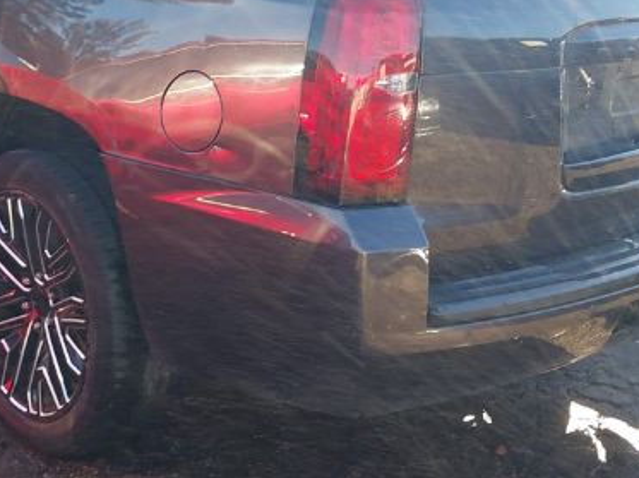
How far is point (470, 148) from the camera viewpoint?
2.77 metres

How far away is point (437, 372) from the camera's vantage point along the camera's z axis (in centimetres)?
280

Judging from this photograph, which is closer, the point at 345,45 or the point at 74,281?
the point at 345,45

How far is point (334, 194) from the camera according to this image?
104 inches

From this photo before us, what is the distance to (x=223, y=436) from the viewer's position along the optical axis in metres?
3.75

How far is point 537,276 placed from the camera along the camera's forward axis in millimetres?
2967

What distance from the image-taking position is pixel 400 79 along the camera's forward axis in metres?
2.60

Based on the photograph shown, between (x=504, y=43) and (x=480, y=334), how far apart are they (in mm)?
669

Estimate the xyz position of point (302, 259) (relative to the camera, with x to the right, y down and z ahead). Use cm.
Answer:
(-4, 4, 265)

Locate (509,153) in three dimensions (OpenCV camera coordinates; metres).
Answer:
(0.44, -0.20, 2.84)

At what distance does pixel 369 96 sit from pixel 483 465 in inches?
60.1

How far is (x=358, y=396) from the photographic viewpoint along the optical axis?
9.09 feet

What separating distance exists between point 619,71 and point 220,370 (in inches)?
49.8

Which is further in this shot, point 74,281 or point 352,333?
point 74,281

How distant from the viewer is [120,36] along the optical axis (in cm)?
296

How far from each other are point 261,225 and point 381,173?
294 mm

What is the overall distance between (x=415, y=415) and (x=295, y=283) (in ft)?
4.66

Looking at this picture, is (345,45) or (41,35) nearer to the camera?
(345,45)

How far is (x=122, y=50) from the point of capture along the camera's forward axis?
2.95m

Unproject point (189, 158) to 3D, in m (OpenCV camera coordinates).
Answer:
(-0.31, -0.19, 2.82)

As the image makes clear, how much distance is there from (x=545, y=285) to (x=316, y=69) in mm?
806
